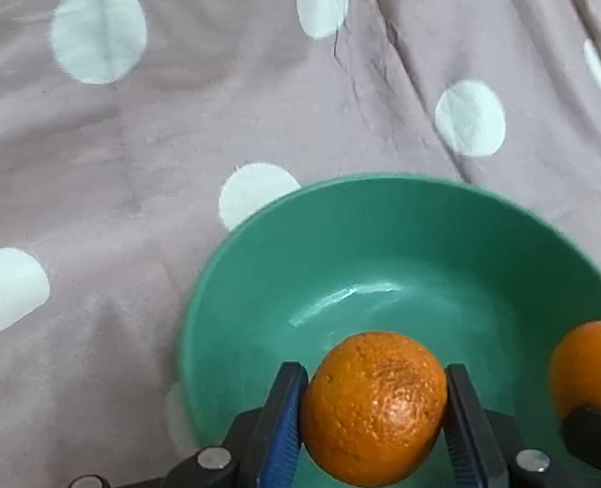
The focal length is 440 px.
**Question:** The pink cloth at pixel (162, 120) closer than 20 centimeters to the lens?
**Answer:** Nope

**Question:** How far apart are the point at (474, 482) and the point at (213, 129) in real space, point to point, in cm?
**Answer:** It comes to 30.5 centimeters.

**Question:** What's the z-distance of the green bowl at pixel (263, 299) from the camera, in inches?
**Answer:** That's 9.0 inches.

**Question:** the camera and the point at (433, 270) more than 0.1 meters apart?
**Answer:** Yep

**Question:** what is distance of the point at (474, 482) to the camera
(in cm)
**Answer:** Its depth is about 7.1 centimeters.

